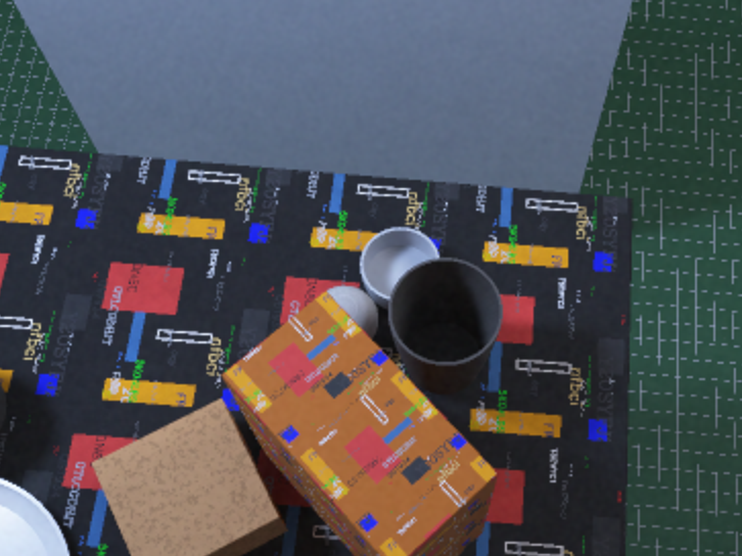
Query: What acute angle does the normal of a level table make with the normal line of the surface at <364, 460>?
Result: About 0°.
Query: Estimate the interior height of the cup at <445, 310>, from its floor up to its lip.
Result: About 12.5 cm.
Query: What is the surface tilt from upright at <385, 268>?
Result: About 90°.
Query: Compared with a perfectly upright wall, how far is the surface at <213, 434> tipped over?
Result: About 90°.
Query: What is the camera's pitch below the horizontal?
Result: About 67°.
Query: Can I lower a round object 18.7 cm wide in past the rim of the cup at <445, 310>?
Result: No.
